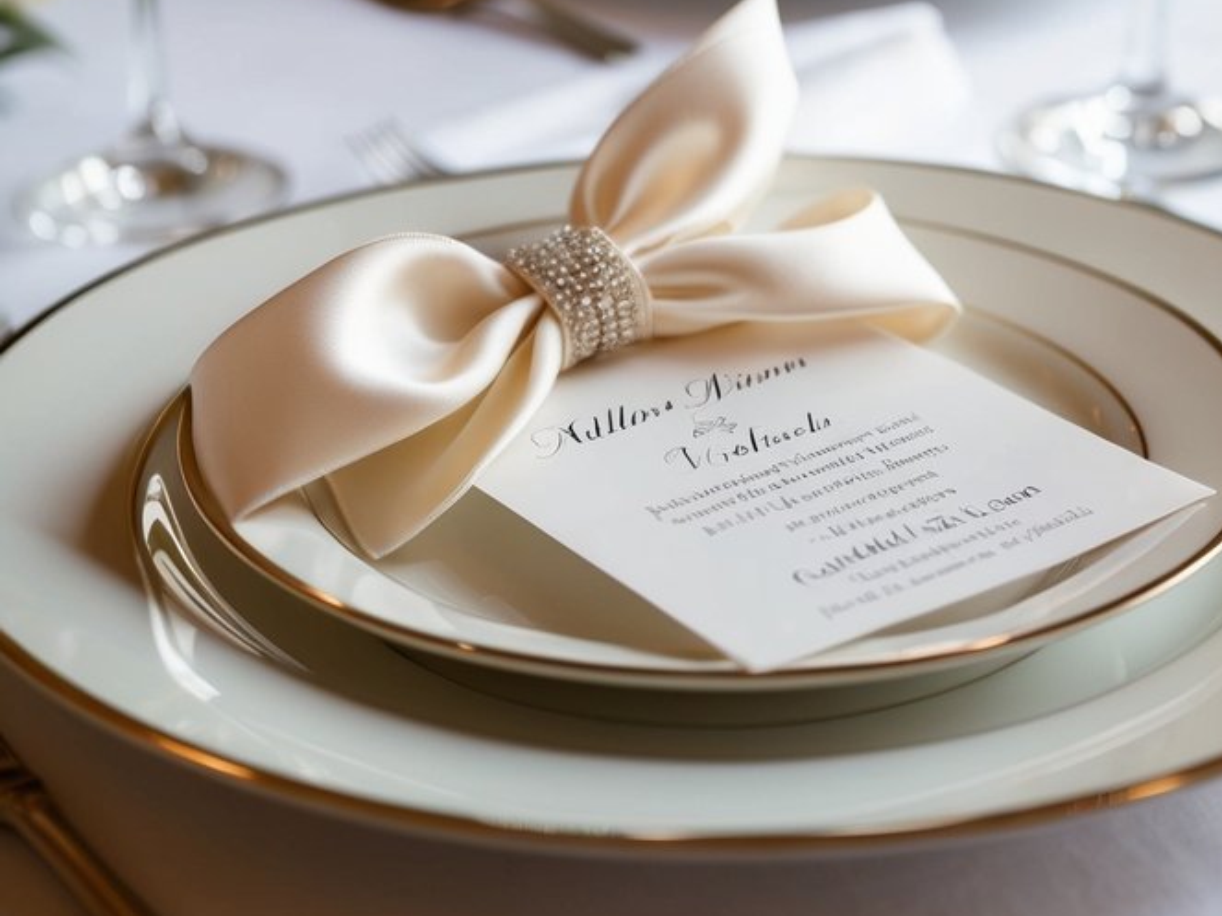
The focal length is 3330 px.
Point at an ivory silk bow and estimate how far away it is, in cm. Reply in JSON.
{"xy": [494, 332], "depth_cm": 63.8}
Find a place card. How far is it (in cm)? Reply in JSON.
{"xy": [813, 481], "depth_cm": 62.4}
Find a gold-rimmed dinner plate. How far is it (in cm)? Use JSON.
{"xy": [634, 645], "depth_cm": 59.0}
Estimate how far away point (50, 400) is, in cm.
65.4
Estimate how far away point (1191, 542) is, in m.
0.603
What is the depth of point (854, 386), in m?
0.657
